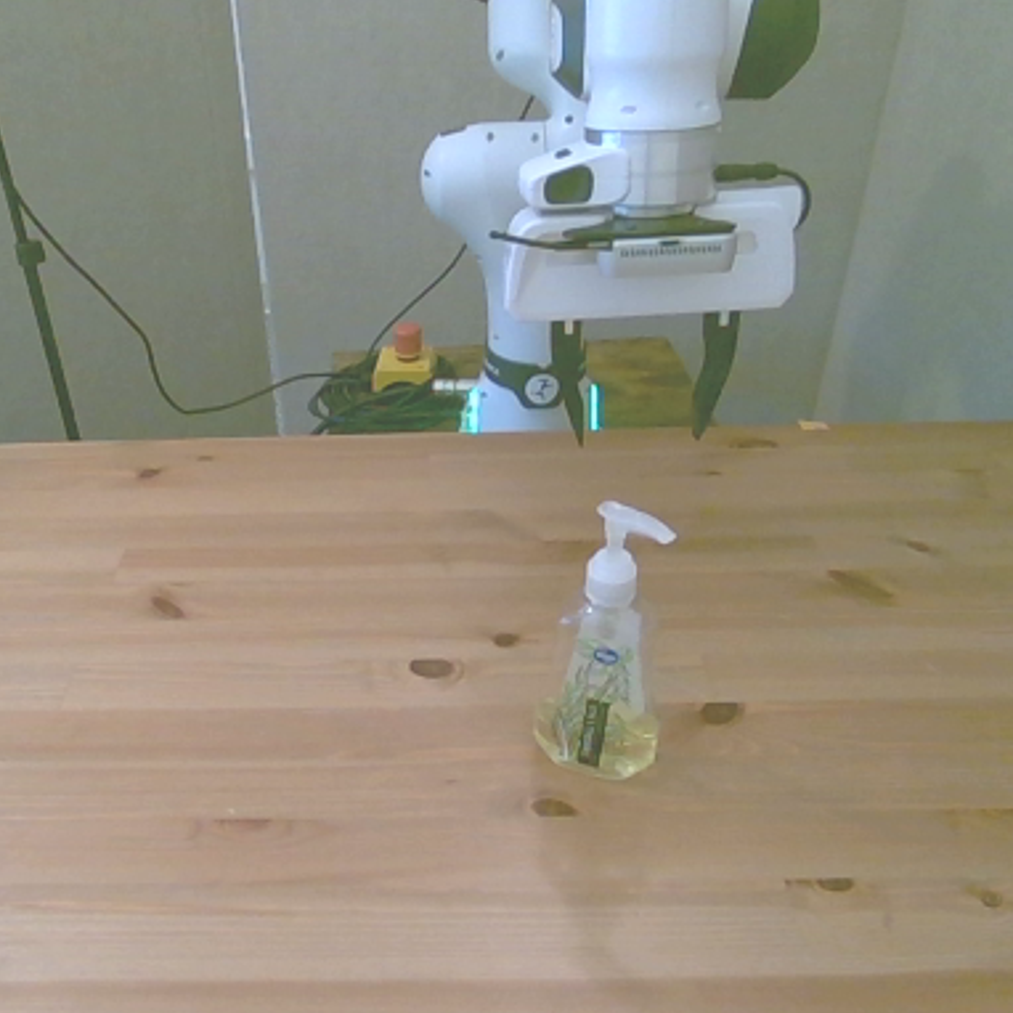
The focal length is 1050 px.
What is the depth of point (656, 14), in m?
0.62
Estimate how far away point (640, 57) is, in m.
0.63
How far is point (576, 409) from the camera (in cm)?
76.6
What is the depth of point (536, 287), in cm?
71.9
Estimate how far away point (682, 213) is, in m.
0.69
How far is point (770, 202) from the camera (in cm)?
69.1
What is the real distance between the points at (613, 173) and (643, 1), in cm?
9.8
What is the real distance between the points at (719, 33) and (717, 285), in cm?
15.9
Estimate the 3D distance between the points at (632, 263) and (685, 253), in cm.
3.6
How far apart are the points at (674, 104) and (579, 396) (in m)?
0.21
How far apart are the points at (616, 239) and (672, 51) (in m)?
0.12
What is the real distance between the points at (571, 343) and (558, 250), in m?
0.07
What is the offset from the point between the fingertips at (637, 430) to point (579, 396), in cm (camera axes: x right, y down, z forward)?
-4.8, -2.3, -2.4
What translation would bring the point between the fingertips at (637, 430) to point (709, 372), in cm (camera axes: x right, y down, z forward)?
4.3, -3.9, -3.4
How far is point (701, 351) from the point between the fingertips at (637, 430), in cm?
7.5
